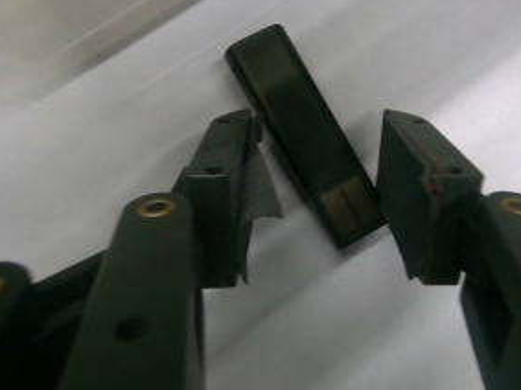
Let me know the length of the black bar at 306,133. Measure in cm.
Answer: 6.1
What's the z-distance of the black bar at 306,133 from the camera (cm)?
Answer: 10.4
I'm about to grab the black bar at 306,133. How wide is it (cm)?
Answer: 1.7
